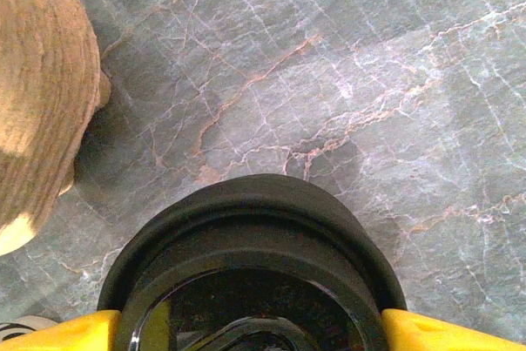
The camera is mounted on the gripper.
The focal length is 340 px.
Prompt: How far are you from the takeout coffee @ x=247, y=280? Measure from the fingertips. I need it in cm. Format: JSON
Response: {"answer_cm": 2.1}

